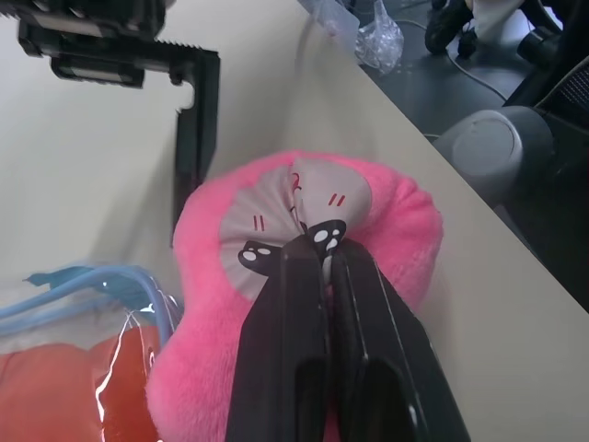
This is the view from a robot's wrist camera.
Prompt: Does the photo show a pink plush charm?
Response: yes

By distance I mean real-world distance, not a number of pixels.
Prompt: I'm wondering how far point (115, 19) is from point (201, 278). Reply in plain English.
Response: Approximately 3.8 in.

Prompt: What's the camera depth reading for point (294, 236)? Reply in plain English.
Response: I'd estimate 4.0 in.

